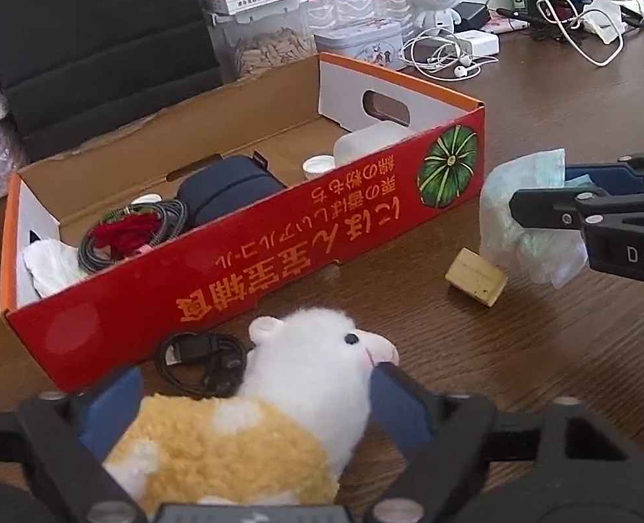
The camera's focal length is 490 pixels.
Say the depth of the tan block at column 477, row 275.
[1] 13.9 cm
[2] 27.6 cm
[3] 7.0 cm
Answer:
[2]
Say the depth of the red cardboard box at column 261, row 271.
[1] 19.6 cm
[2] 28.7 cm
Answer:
[2]
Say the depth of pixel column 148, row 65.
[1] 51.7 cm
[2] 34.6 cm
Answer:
[1]
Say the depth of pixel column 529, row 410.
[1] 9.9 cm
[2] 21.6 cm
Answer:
[2]
